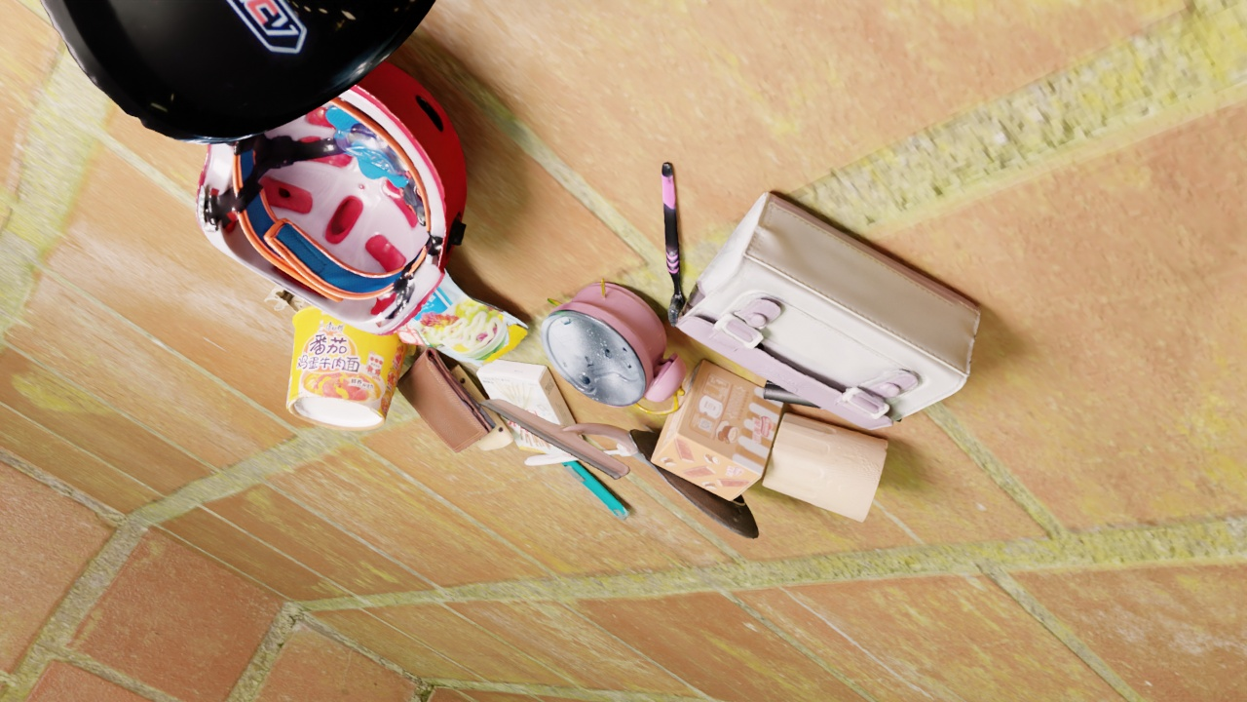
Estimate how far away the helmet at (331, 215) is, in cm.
72.3
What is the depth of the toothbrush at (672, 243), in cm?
76.2
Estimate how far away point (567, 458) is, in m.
1.116
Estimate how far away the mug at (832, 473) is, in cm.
90.5
